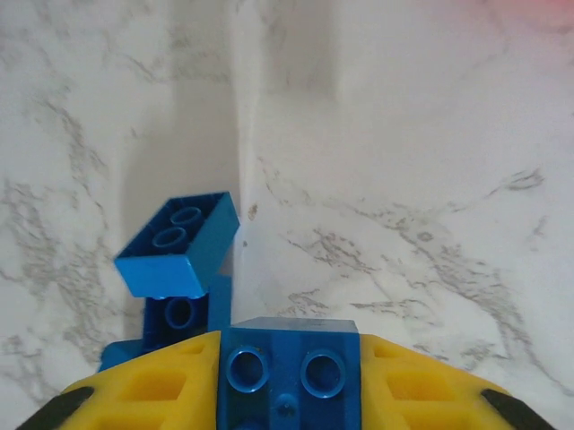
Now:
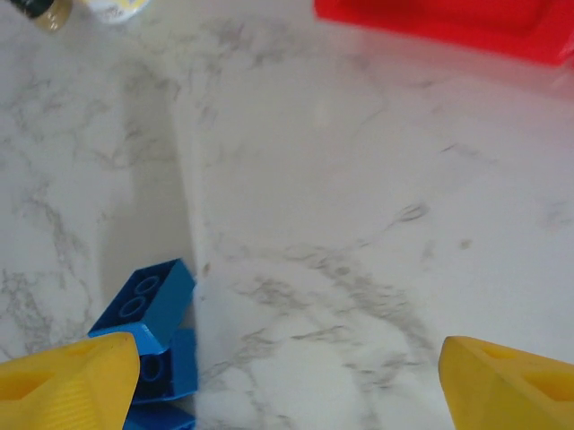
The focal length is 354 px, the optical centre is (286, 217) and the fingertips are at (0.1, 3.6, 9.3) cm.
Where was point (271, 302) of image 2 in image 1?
[330, 260]
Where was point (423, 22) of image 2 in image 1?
out of view
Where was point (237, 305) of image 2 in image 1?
[287, 257]
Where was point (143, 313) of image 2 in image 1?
[186, 246]
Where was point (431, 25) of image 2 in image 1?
out of view
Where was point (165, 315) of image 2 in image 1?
[209, 253]
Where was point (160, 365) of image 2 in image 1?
[192, 311]
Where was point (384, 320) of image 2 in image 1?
[471, 301]
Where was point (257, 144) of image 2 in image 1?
[335, 74]
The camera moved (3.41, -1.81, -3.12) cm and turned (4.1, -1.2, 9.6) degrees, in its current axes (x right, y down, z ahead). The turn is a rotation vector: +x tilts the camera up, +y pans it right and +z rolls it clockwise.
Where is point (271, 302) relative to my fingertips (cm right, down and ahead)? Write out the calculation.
Match in image 1: (330, 260)
Lens distortion: small
Corrected for the turn = (330, 260) rotated by (-4.1, 1.2, -9.6) degrees = (347, 277)
Shift in x = 347 - 271 = 76 px
Pixels from centre = 347 - 286 = 61 px
Depth = (focal length * move right - pixels from centre * move ahead) / shift = (354 * 3.41 - 61 * (-3.12)) / 76 = (1207.14 - (-190.32)) / 76 = 1397.46 / 76 = 18.4 cm
Right of the camera = (x - centre x) * depth / focal length = (271 - 286) * 18.4 / 354 = -0.8 cm
Down from the camera = (y - centre y) * depth / focal length = (302 - 217) * 18.4 / 354 = 4.4 cm
From the fingertips = (right, down, depth) - fingertips = (-0.8, 4.4, 18.4) - (0.1, 3.6, 9.3) = (-0.9, 0.8, 9.1) cm
Would the fingertips close on that exact spot? no
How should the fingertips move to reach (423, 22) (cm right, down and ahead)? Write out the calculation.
Match in image 1: out of view, so can't triangulate
Depth ≈ 16.1 cm
Right of the camera = (x - centre x) * depth / focal length = (423 - 286) * 16.1 / 354 = 6.2 cm
Down from the camera = (y - centre y) * depth / focal length = (22 - 217) * 16.1 / 354 = -8.9 cm
From the fingertips = (right, down, depth) - fingertips = (6.2, -8.9, 16.1) - (0.1, 3.6, 9.3) = (6.1, -12.5, 6.8) cm
Would the fingertips close on that exact spot? no
